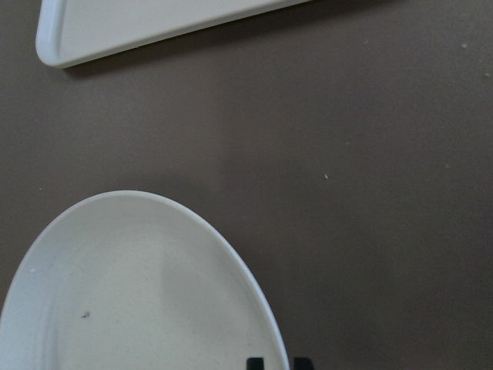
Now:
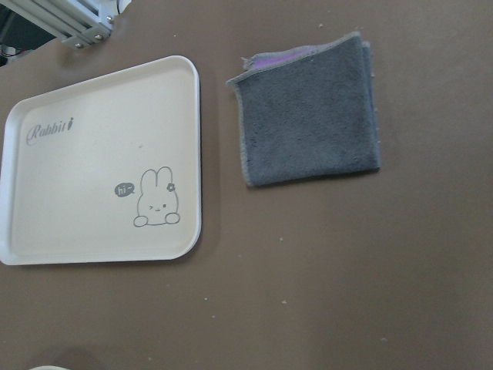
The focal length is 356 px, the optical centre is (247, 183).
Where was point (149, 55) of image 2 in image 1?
out of view
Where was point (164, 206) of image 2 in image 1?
out of view
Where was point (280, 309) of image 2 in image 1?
out of view
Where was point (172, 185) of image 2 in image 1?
out of view
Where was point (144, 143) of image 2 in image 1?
out of view
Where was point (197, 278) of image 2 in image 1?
[436, 17]
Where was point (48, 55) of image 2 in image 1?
out of view
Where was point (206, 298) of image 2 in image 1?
[460, 48]
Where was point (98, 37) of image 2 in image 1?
out of view
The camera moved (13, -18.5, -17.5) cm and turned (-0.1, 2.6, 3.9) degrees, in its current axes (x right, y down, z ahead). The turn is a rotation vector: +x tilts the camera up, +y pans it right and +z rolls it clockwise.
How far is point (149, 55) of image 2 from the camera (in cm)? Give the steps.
Match in image 1: out of view, so can't triangulate
Depth ≈ 42.7 cm
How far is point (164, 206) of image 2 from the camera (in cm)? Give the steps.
Match in image 1: out of view, so can't triangulate
Depth ≈ 38.5 cm
